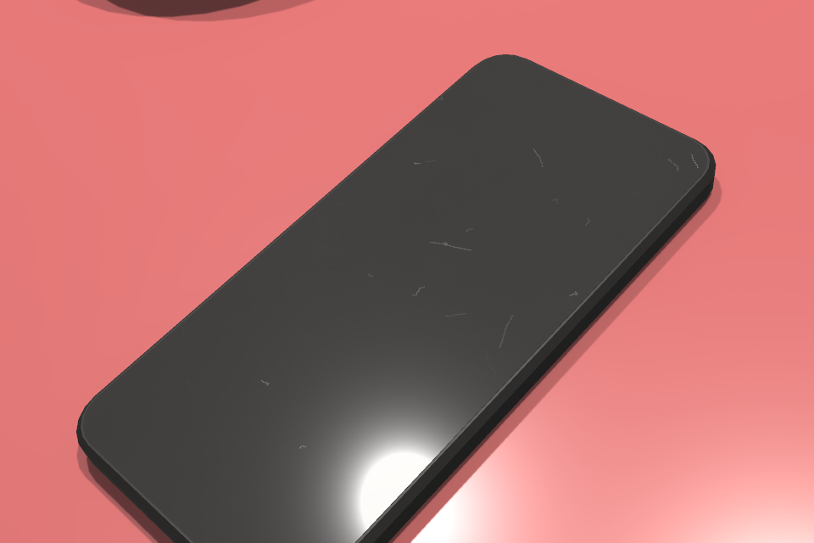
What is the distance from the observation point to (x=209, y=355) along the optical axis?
22.8 cm

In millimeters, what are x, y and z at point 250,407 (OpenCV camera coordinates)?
(-32, 28, 218)

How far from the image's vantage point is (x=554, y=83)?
0.264 meters

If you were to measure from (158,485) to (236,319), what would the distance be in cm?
4.1

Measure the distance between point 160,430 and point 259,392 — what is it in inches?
0.84

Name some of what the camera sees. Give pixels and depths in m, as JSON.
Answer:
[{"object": "phone", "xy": [397, 316], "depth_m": 0.228}]

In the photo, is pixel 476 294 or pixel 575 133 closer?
pixel 476 294

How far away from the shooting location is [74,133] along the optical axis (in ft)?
0.951

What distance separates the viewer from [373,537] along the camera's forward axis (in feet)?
0.652

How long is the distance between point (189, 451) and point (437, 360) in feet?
0.174

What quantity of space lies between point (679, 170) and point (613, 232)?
0.076 ft

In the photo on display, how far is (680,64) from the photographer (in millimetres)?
274

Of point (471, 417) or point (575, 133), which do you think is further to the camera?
point (575, 133)

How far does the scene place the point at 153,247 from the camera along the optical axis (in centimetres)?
26.0

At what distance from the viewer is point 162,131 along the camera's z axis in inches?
11.23

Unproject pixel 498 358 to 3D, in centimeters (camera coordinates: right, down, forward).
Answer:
(1.9, 1.8, 21.8)

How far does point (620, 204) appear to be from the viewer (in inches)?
9.36

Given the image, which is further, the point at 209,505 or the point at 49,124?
the point at 49,124
